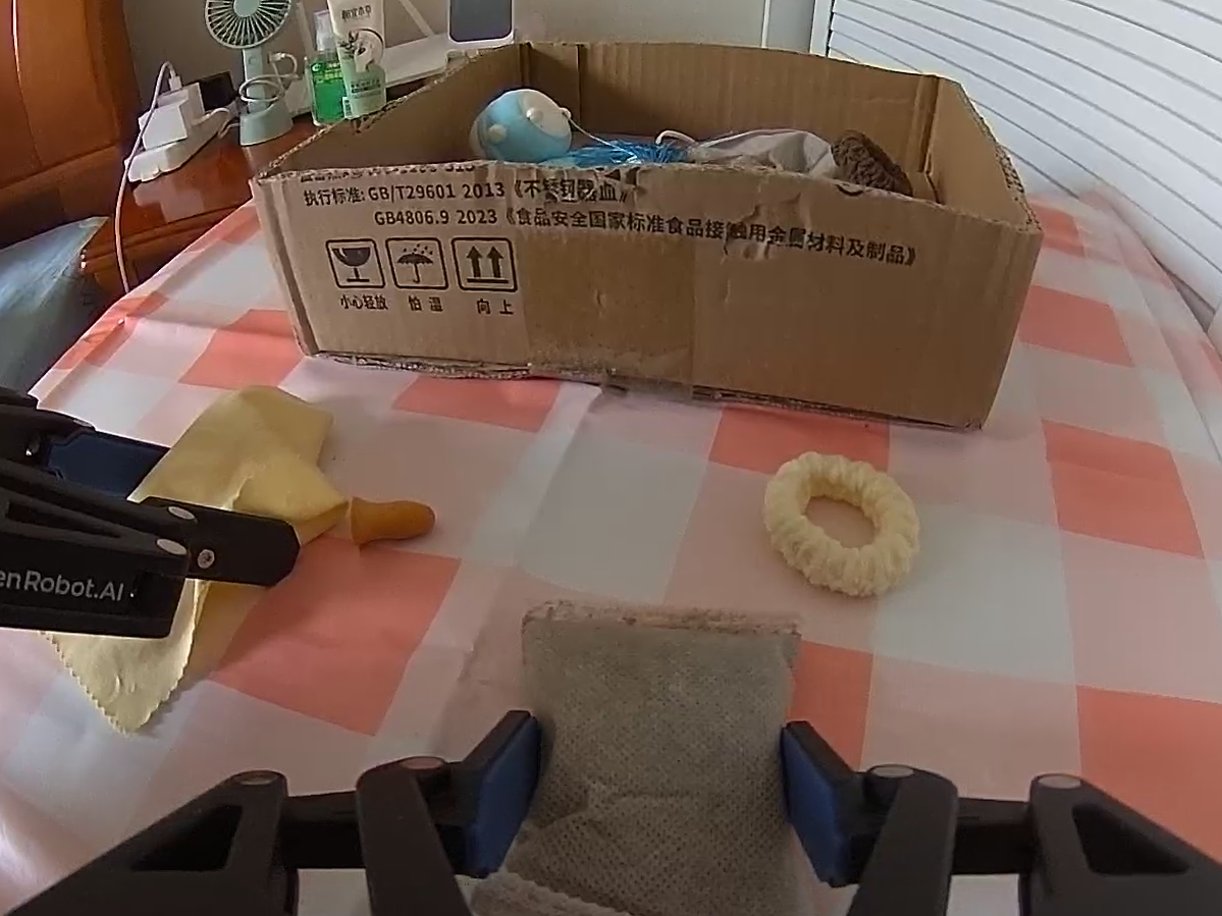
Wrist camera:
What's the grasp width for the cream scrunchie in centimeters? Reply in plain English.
Somewhere near 4.4 cm.
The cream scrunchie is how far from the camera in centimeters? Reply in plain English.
Looks like 19.3 cm.
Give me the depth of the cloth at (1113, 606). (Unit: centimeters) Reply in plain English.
Depth: 19.4 cm.
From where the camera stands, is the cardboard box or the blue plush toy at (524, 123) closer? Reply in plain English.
The cardboard box, I think.
